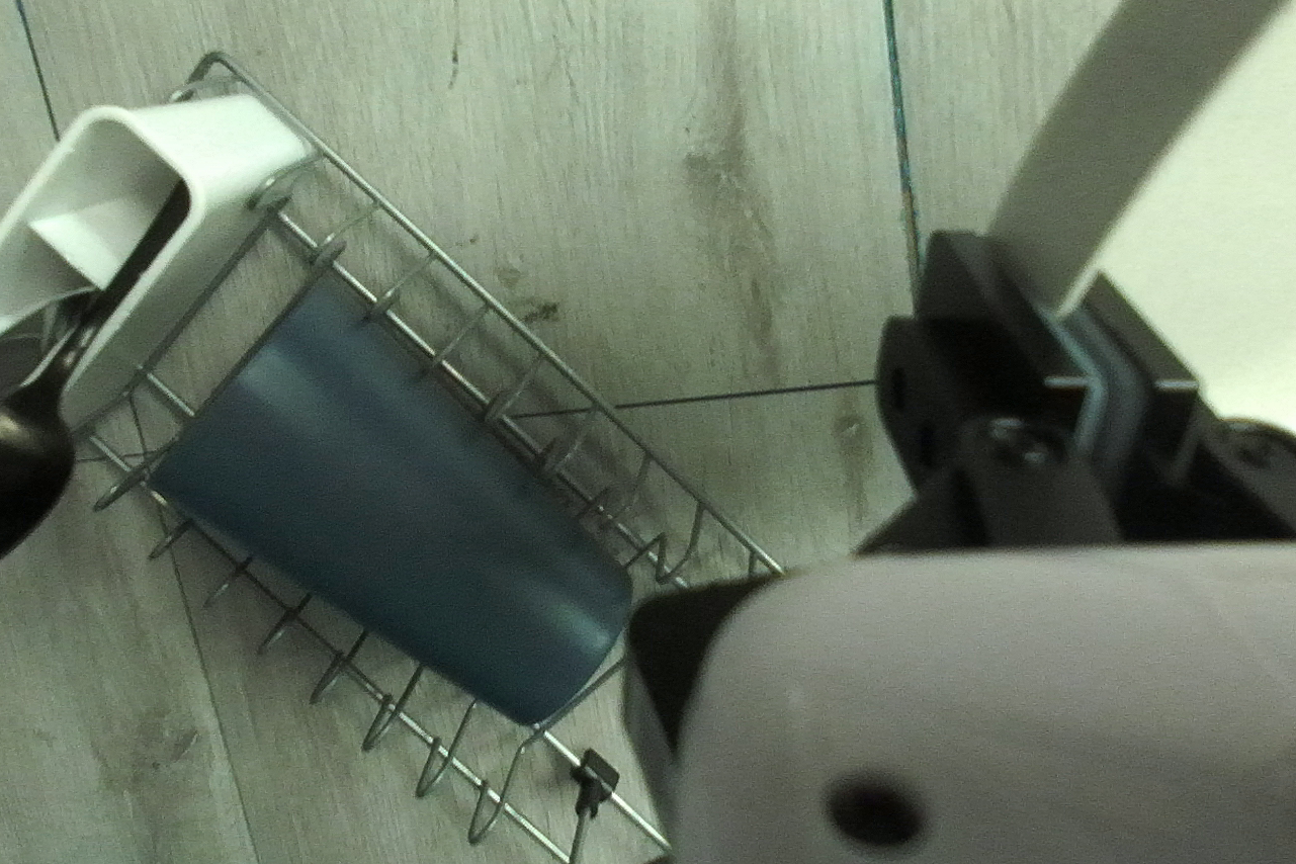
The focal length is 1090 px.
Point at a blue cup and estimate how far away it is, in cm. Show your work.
Position in the image: (332, 467)
Edge pixels: (233, 373), (589, 678)
Apparent size = sqrt((589 - 233)^2 + (678 - 373)^2) = 469 px
Real size: about 15.1 cm
Distance = focal length * real size / apparent size = 1090 * 15.1 / 469 = 35.1 cm
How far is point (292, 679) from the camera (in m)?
0.462
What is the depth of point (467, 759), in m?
0.456
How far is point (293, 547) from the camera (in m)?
0.343
